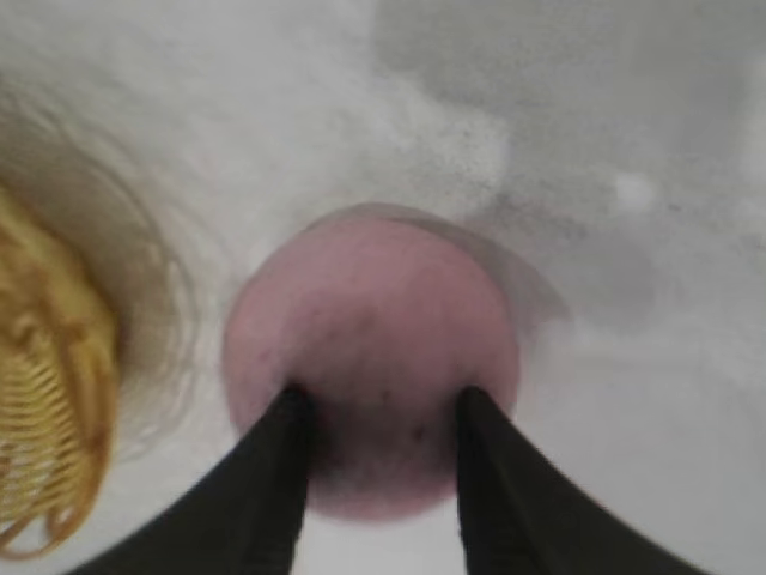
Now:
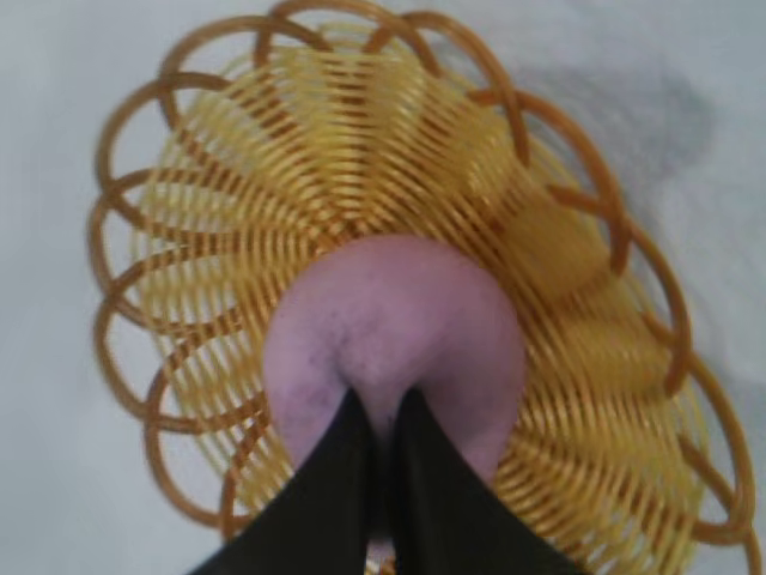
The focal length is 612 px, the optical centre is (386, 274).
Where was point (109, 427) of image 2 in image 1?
out of view
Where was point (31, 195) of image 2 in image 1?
out of view
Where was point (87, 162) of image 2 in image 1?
out of view
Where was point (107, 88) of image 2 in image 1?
out of view
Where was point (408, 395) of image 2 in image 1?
on the gripper
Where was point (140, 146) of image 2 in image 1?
out of view
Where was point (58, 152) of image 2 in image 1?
out of view
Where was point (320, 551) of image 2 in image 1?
on the gripper
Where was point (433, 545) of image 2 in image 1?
on the gripper
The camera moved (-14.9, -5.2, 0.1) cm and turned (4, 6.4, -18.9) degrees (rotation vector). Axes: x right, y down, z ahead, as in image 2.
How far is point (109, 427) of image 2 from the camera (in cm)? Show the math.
Same point in image 1: out of view, so can't triangulate
Depth by eye ≈ 22.6 cm
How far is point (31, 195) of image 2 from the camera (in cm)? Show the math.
Same point in image 1: out of view, so can't triangulate
Depth by eye ≈ 22.1 cm
